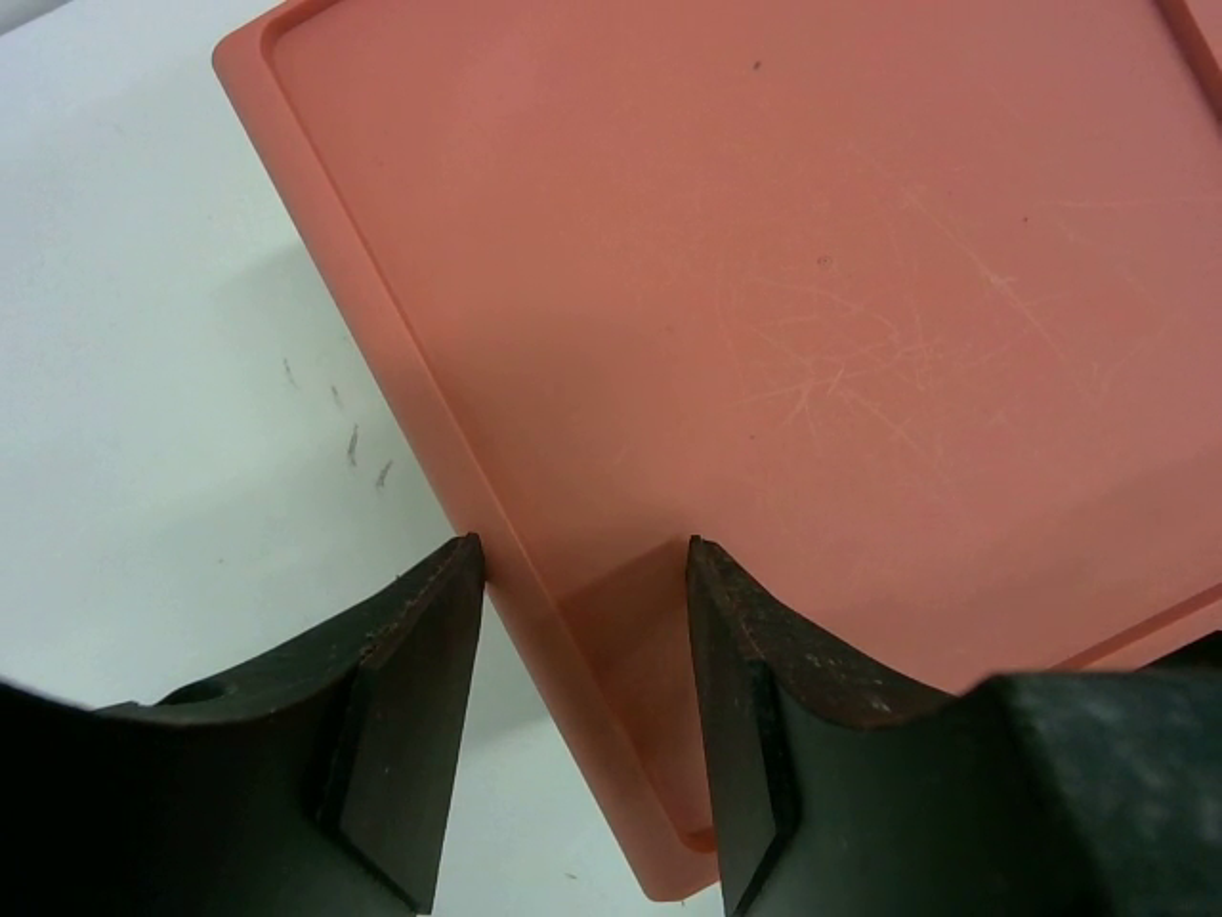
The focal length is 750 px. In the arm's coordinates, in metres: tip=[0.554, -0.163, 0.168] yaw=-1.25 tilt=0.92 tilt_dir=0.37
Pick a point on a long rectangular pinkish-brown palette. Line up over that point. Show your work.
Long rectangular pinkish-brown palette: pixel (829, 287)
Spot straight below the gripper: (585, 552)
Gap right in the picture ≈ 0.050 m
Gap up in the picture ≈ 0.052 m
Picture right, in the arm's axes = (cos(yaw), sin(yaw)) = (cos(-1.25), sin(-1.25)) = (0.315, -0.949)
Picture up, in the arm's axes = (-sin(yaw), cos(yaw)) = (0.949, 0.315)
Move = gap right × picture right + gap up × picture up = 0.050 × (0.315, -0.949) + 0.052 × (0.949, 0.315) = (0.065, -0.031) m
Target = tip + move = (0.554, -0.163) + (0.065, -0.031) = (0.619, -0.194) m
Length of the move = √(0.065² + (-0.031)²) = 0.072 m
Lined up already (within 0.02 m)? 0.072 ≥ 0.02, so no
